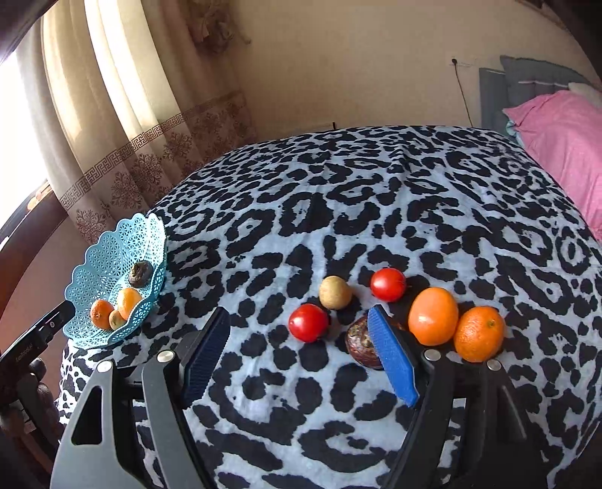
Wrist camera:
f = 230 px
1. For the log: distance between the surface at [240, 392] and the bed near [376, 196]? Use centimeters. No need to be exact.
25 cm.
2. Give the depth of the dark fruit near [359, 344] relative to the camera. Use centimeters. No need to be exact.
14 cm.
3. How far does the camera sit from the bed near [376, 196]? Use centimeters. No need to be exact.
26 cm.
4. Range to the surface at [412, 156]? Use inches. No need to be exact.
13 in.
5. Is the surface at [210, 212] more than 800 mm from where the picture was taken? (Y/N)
N.
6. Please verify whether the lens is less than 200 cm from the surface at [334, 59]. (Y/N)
Y.
